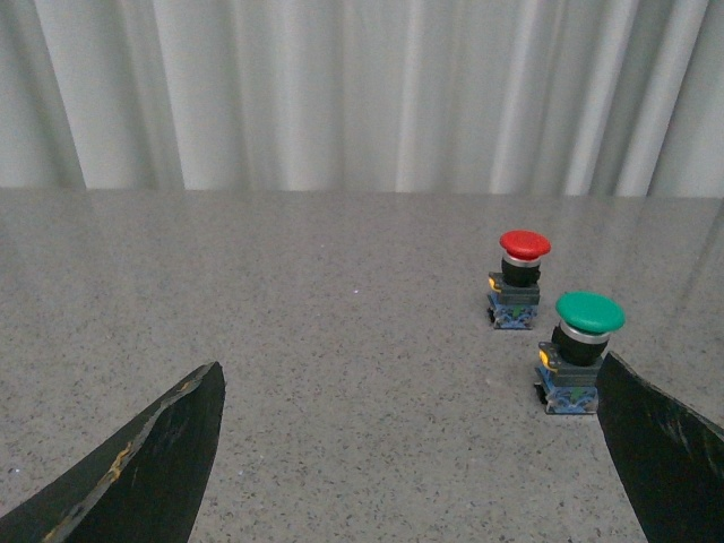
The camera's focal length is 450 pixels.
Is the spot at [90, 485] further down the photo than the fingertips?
yes
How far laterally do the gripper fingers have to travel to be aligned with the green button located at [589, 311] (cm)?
12.4 to the right
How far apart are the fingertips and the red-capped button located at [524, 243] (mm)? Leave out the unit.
270
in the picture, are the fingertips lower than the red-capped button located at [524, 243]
yes
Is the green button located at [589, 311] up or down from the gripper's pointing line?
down
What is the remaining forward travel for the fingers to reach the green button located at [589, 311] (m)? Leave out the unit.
0.139
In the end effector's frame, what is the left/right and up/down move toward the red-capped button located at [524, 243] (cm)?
11.5 to the right, 7.9 down
